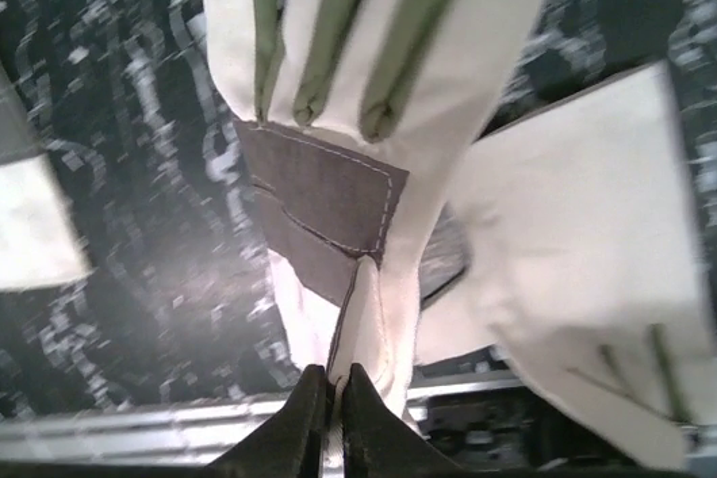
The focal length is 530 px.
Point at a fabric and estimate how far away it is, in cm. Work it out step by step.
Location: (570, 199)
Edges: (427, 307), (699, 260)
Size in pixels = √((699 − 427)² + (307 − 260)²) = 276 px
Real size ≈ 17.1 cm
Distance from the camera = focal length × real size ÷ size in pixels = 530 × 17.1 ÷ 276 = 32.8 cm
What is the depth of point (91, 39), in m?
0.305
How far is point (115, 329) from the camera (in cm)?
40.2
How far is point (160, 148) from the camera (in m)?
0.331
